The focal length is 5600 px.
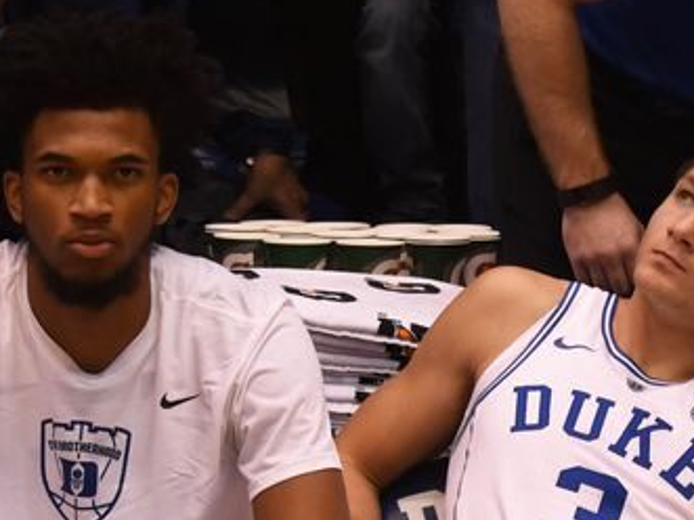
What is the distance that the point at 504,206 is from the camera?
30.0 ft

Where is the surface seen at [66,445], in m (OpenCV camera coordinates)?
(-0.37, 0.24, 7.38)

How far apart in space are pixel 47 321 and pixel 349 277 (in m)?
1.76

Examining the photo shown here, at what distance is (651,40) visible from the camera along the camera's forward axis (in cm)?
868

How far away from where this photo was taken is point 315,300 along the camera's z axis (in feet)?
29.5

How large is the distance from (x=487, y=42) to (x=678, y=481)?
1.87m

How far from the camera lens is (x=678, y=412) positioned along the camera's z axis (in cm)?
826

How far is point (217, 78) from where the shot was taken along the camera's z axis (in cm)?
788

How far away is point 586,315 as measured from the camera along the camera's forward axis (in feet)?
27.9

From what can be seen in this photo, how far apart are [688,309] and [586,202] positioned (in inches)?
12.1

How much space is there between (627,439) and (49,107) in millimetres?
1250

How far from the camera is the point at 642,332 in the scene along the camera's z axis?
331 inches

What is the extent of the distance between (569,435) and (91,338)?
1052 mm

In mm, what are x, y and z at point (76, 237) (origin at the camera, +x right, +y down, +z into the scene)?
(-347, -28, 7209)

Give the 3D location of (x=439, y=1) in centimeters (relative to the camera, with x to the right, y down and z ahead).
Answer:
(18, -51, 1104)

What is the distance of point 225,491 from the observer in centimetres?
749

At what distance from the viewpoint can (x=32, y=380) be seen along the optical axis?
291 inches

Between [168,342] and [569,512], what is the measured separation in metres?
0.91
